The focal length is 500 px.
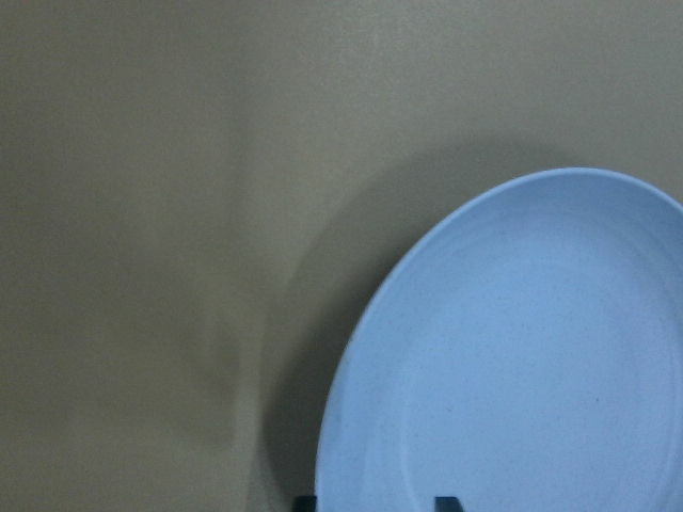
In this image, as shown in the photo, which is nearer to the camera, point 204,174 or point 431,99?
point 204,174

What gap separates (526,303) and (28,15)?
8.41 inches

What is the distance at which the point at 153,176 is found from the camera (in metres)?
0.169

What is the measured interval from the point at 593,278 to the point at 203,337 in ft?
0.574

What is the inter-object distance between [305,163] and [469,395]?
0.118m

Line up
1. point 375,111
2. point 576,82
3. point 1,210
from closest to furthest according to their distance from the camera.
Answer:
point 1,210
point 375,111
point 576,82

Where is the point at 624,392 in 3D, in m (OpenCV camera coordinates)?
(0.138, 0.065, 0.242)

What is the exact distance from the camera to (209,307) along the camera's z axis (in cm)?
17.7

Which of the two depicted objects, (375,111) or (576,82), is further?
(576,82)

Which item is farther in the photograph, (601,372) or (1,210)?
(601,372)

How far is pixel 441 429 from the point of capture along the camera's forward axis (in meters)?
0.206

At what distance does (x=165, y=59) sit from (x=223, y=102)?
2.3 cm

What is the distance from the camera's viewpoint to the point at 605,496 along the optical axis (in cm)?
24.0

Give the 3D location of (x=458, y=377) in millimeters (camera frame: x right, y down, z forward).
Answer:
(49, 49, 208)

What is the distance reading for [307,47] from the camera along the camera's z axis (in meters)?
0.186

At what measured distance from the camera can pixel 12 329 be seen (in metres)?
0.157

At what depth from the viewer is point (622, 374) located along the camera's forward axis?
240 millimetres

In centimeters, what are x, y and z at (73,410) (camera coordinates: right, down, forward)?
(-8.9, 5.0, 16.3)

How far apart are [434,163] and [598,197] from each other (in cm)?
7.2

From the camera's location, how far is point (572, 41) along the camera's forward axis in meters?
0.228

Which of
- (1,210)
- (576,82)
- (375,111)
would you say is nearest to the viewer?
(1,210)

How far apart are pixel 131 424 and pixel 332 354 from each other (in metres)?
0.075

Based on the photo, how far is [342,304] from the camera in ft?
0.638
